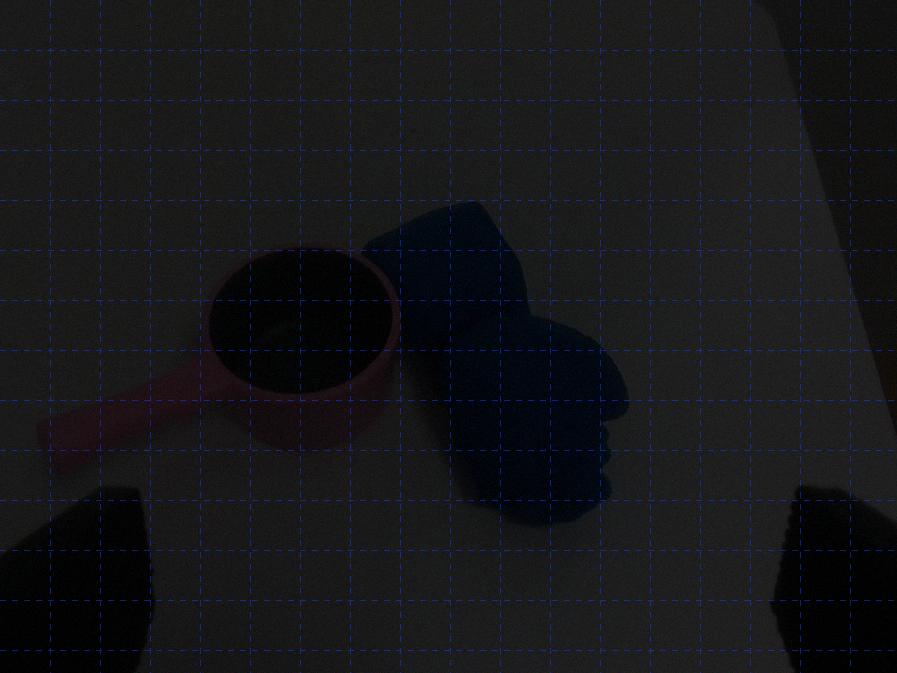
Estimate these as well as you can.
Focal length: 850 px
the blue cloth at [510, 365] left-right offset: right by 3 cm
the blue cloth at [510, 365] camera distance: 36 cm
